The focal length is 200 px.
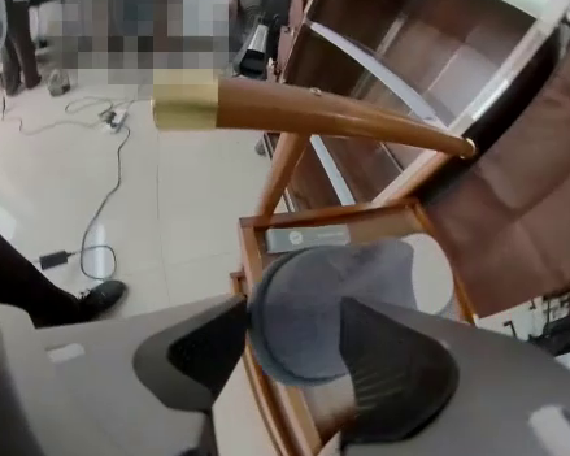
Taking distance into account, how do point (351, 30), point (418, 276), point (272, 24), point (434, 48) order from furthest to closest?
1. point (272, 24)
2. point (351, 30)
3. point (434, 48)
4. point (418, 276)

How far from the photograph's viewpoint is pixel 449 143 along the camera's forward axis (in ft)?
0.572

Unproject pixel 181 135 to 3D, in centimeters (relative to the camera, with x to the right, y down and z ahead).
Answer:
(-64.9, -54.9, 104.8)

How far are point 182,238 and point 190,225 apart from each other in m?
0.070

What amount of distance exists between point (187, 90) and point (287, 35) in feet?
3.108

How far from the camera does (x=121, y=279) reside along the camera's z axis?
0.673m

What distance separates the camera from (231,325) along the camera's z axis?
86mm

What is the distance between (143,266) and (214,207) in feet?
1.361

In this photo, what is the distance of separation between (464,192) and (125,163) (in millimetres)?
1353

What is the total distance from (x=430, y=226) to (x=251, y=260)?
0.289m

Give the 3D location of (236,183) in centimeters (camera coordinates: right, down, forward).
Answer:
(-26.0, -23.3, 102.0)

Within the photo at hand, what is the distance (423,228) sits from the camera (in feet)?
0.923

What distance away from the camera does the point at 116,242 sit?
71.7 cm

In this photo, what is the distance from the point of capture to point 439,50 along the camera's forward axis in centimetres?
41.8

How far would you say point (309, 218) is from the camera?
21.7cm

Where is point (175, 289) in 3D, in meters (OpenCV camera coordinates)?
(-0.432, 0.251, 0.729)

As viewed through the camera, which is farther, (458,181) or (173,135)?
(173,135)

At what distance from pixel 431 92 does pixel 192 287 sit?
119.5cm

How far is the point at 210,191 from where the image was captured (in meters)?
0.957

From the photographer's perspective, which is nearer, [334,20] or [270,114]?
[270,114]

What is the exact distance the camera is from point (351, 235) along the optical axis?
23.4cm

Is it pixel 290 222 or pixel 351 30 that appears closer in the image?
pixel 290 222

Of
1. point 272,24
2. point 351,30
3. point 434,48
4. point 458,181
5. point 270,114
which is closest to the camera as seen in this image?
point 270,114
